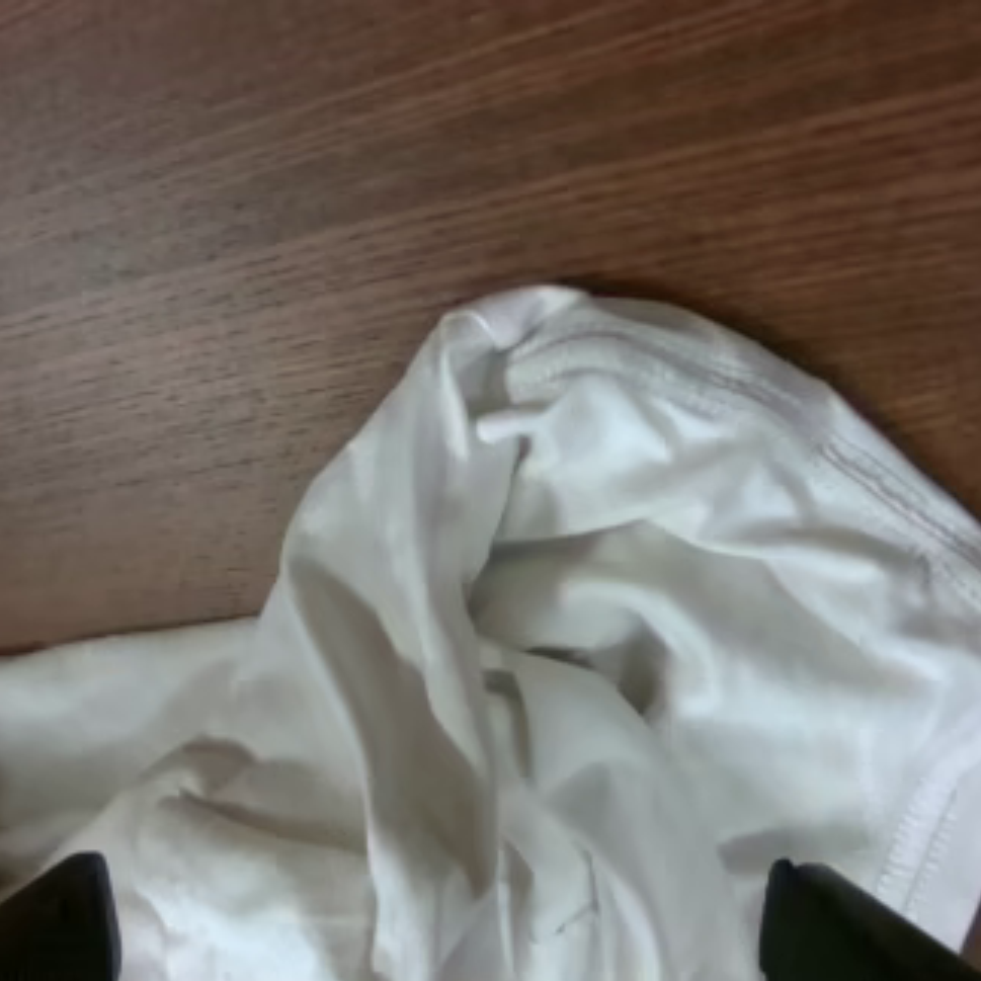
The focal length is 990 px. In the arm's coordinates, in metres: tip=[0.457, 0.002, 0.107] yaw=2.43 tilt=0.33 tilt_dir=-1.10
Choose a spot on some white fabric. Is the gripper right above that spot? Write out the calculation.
White fabric: pixel (642, 657)
Where the gripper would land: (624, 575)
Error right in the image: about 0.004 m
Error up in the image: about -0.019 m
Image right, in the arm's axes = (cos(yaw), sin(yaw)) = (cos(2.43), sin(2.43)) = (-0.757, 0.653)
Image up, in the arm's axes = (-sin(yaw), cos(yaw)) = (-0.653, -0.757)
Move = error right * image right + error up * image up = 0.004 * (-0.757, 0.653) + (-0.019) * (-0.653, -0.757) = (0.009, 0.017) m
New position = tip + move = (0.457, 0.002) + (0.009, 0.017) = (0.466, 0.019) m
Distance to move = sqrt(0.009^2 + 0.017^2) = 0.019 m
Lined up (within 0.02 m)? 0.019 < 0.02, so yes
